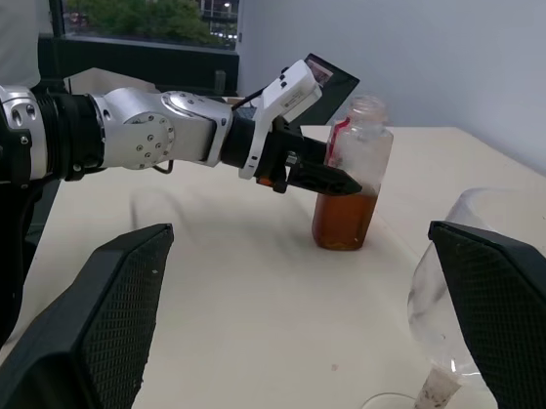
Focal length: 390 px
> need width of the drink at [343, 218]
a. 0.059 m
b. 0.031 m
a. 0.059 m
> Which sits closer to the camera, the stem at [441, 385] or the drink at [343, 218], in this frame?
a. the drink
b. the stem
b. the stem
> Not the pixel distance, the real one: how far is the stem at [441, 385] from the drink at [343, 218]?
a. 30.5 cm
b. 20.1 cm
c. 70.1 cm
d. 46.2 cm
b. 20.1 cm
